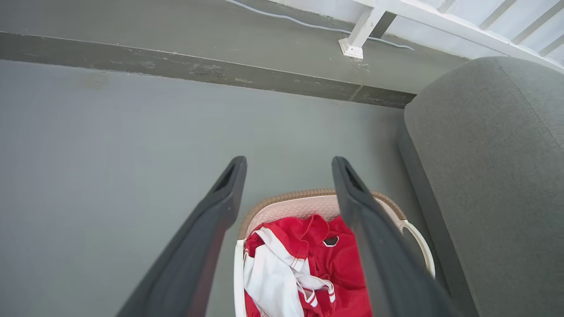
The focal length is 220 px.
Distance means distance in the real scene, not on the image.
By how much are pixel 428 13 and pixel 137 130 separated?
2.615 ft

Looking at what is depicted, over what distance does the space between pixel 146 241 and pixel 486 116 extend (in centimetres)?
63.9

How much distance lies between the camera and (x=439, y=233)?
17.50 inches

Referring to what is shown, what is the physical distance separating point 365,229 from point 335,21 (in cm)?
85.1

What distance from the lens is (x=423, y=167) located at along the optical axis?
481 millimetres

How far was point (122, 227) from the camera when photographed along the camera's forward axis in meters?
0.366

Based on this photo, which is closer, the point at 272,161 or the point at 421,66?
the point at 272,161

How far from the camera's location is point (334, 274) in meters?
0.386

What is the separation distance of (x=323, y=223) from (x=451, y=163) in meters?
0.281

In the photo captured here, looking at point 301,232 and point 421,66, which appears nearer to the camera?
point 301,232

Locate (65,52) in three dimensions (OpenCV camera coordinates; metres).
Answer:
(-0.467, -0.216, 0.440)

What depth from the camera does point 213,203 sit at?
81 millimetres

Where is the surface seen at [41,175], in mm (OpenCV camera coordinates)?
(-429, 43, 363)

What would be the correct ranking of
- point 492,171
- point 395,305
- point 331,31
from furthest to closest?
point 331,31 → point 492,171 → point 395,305

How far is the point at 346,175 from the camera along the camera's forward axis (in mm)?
90

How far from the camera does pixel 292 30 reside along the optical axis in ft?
2.135

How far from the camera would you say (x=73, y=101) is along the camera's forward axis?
0.440 meters

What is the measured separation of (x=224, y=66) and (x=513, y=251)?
65.1cm

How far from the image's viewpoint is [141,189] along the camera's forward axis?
40.2 centimetres

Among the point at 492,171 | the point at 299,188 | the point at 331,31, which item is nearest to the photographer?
the point at 492,171

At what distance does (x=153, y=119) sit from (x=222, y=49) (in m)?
0.235

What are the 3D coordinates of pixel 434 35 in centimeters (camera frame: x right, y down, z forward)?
(62.6, -47.5, 85.7)
